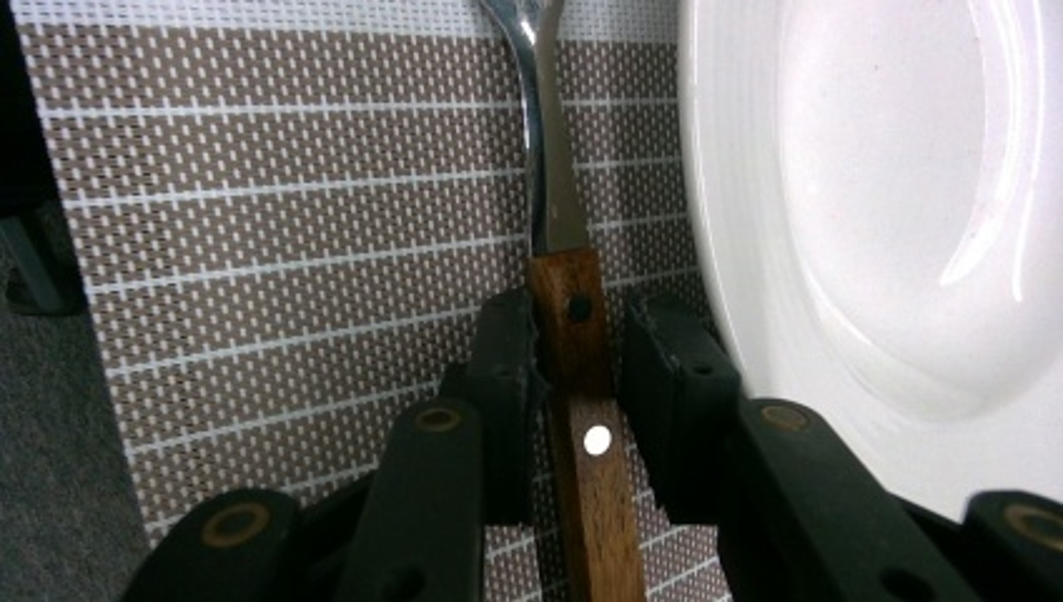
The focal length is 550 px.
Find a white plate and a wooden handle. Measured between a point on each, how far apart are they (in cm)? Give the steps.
White plate: at (873, 116), depth ~ 13.9 cm
Wooden handle: at (600, 530), depth ~ 9.2 cm
Offset across the image ~ 11.5 cm
Depth offset = 13.9 - 9.2 = 4.7 cm
Total distance = sqrt(offset across the image**2 + depth offset**2) = sqrt(11.5**2 + 4.7**2) = 12.4 cm
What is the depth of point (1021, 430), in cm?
14.4
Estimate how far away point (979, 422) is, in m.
0.140
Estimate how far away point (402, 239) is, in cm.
9.8
